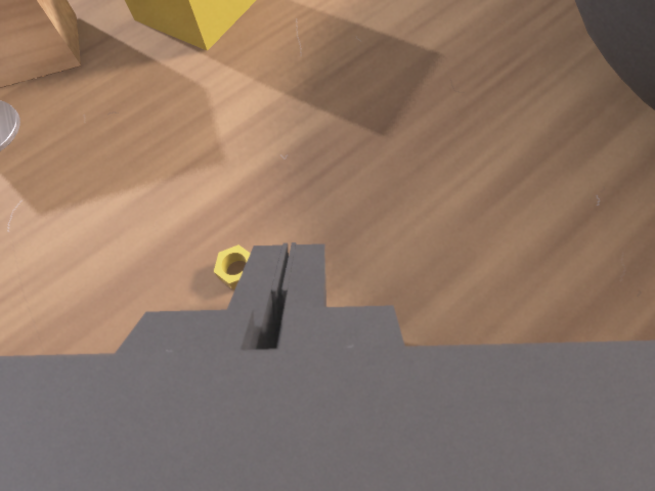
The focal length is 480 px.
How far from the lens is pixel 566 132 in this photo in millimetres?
142

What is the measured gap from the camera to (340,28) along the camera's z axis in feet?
0.55

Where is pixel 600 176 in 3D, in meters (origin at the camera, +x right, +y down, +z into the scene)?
(0.076, -0.019, 0.134)

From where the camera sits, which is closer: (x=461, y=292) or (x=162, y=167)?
(x=461, y=292)

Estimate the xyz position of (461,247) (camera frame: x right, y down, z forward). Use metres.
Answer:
(0.036, 0.000, 0.128)

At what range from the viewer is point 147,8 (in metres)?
0.17

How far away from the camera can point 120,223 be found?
0.455ft

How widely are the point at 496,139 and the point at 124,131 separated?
4.59 inches

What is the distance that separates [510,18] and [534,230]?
8.3cm

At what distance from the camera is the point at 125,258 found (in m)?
0.13

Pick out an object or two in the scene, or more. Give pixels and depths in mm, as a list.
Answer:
- nut (226, 261): 127 mm

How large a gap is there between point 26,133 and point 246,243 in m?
0.09

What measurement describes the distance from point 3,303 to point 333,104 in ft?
0.36

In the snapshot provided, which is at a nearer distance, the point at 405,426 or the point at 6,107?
the point at 405,426

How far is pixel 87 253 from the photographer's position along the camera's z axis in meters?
0.14

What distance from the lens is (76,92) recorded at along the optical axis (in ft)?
0.54

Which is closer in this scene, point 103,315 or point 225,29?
point 103,315

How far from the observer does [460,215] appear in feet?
0.43
